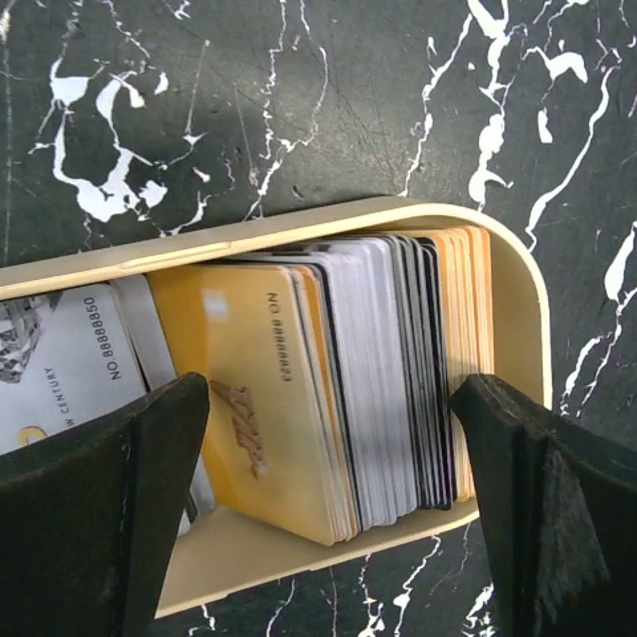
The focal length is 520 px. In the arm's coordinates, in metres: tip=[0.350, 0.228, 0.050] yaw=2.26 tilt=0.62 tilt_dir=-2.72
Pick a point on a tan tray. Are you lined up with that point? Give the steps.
Tan tray: pixel (231, 551)
Spot straight below the gripper: (334, 382)
Gap right in the image: about -0.032 m
Gap up in the image: about -0.056 m
Image right, in the arm's axes = (cos(yaw), sin(yaw)) = (cos(2.26), sin(2.26)) = (-0.636, 0.772)
Image up, in the arm's axes = (-sin(yaw), cos(yaw)) = (-0.772, -0.636)
Move = gap right * image right + gap up * image up = -0.032 * (-0.636, 0.772) + (-0.056) * (-0.772, -0.636) = (0.064, 0.011) m
New position = tip + move = (0.350, 0.228) + (0.064, 0.011) = (0.414, 0.239) m
Distance to move = sqrt(0.064^2 + 0.011^2) = 0.065 m
Lined up (within 0.02 m)? 0.065 >= 0.02, so no
